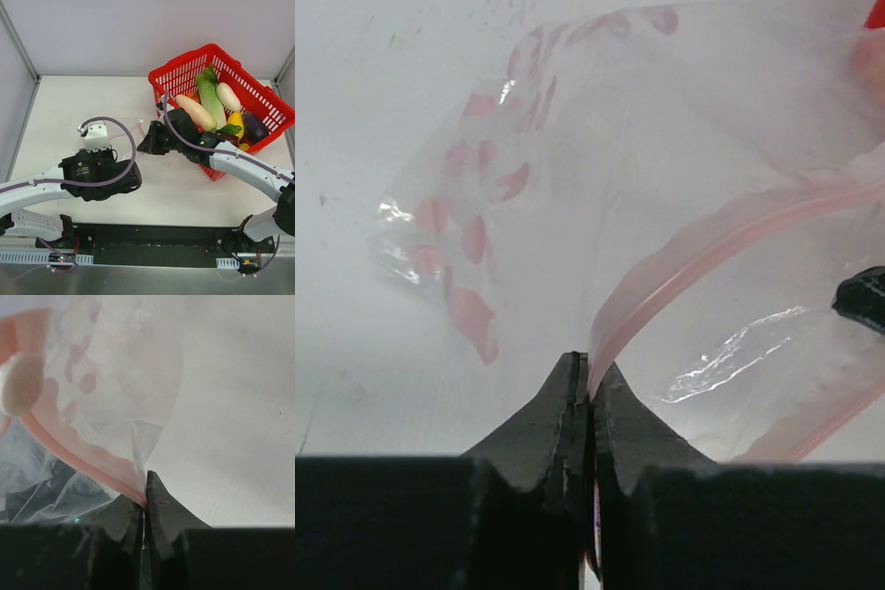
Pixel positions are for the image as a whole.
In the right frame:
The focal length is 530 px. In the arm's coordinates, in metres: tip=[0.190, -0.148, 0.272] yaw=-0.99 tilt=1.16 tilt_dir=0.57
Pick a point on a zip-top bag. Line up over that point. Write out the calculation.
Zip-top bag: at (658, 184)
Where the gripper would land: (580, 420)
Error right in the image ≈ 0.062 m
Error up in the image ≈ 0.190 m
Image right, in the arm's axes = (cos(yaw), sin(yaw)) = (cos(-0.99), sin(-0.99)) = (0.549, -0.836)
Image up, in the arm's axes = (-sin(yaw), cos(yaw)) = (0.836, 0.549)
Move = error right · image right + error up · image up = 0.062 · (0.549, -0.836) + 0.190 · (0.836, 0.549) = (0.193, 0.052) m
Target = tip + move = (0.190, -0.148) + (0.193, 0.052) = (0.383, -0.096) m
Length of the move = √(0.193² + 0.052²) = 0.200 m
Lined up before the move (within 0.02 m)? 0.200 ≥ 0.02, so no
